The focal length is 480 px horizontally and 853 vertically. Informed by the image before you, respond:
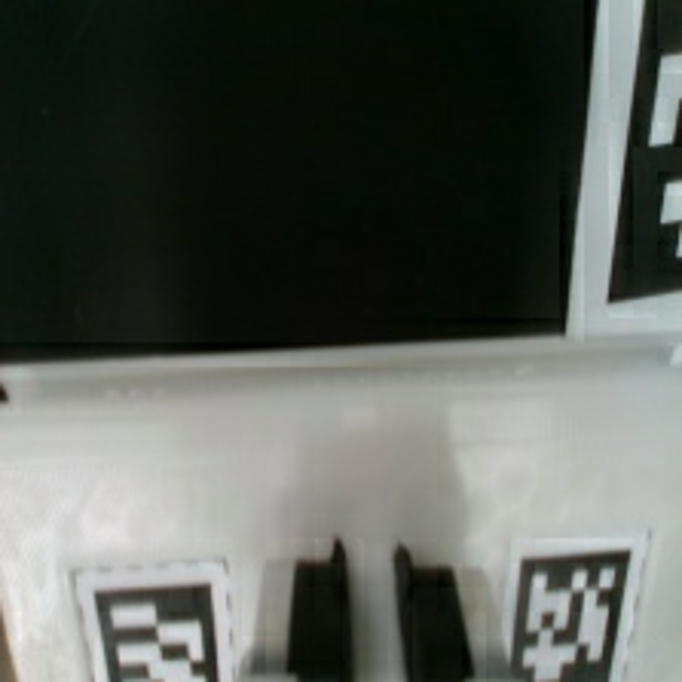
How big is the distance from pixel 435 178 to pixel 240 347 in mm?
55

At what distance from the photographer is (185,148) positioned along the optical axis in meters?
0.11

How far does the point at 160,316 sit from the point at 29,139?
3.5cm

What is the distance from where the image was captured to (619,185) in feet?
0.40

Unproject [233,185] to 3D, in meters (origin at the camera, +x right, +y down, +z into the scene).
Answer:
(-0.025, -0.021, 0.114)

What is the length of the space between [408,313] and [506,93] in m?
0.04

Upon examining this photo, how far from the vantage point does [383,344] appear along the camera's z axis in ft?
0.42

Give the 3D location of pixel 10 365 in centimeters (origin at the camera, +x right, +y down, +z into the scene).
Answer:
(-8.2, 0.3, 12.1)

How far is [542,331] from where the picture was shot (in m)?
0.13

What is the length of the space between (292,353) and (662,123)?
0.10 metres

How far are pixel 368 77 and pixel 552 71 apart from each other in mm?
43

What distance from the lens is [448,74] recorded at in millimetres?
111

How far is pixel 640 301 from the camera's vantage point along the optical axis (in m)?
0.13

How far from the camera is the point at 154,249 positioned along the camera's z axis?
116 millimetres

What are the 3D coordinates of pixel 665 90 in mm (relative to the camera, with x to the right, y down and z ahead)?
(79, -34, 117)

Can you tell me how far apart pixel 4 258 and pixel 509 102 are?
0.394ft

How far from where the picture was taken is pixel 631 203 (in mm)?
124

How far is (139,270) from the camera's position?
11.7 cm
